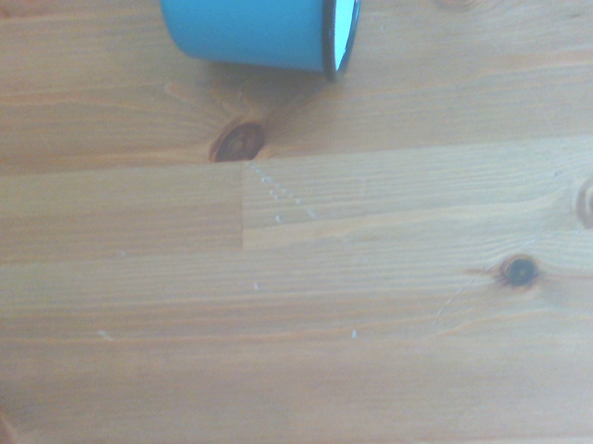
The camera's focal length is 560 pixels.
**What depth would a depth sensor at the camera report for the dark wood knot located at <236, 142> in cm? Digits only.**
29.5

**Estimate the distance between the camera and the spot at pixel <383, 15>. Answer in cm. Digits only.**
30.2

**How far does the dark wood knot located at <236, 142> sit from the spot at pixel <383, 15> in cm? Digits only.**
10.4

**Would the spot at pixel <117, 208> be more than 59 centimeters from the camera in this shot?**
No

